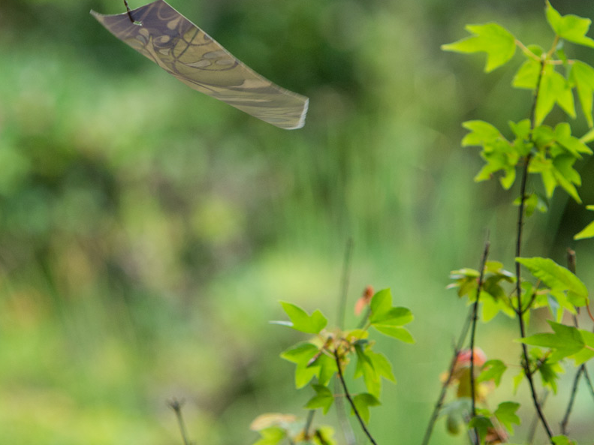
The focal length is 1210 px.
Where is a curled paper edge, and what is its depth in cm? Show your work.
Location: (204, 63)
Edge pixels: (92, 10), (304, 120)
Apparent size = √((304 - 92)² + (120 - 10)²) = 239 px
Actual size ≈ 15.8 cm
Depth = focal length · actual size / apparent size = 1210 · 15.8 / 239 = 80.0 cm
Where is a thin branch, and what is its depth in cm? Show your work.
Location: (473, 335)
Edge pixels: (476, 441), (488, 237)
Apparent size = √((488 - 476)² + (441 - 237)²) = 204 px
Actual size ≈ 15.7 cm
Depth = focal length · actual size / apparent size = 1210 · 15.7 / 204 = 93.1 cm
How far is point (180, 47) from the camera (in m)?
0.80
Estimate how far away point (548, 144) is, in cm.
94.3
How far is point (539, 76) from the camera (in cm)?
92.8
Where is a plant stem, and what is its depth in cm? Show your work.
Location: (344, 284)
Edge pixels: (340, 327), (349, 238)
Apparent size = √((349 - 340)² + (327 - 238)²) = 89 px
Actual size ≈ 7.6 cm
Depth = focal length · actual size / apparent size = 1210 · 7.6 / 89 = 103.3 cm
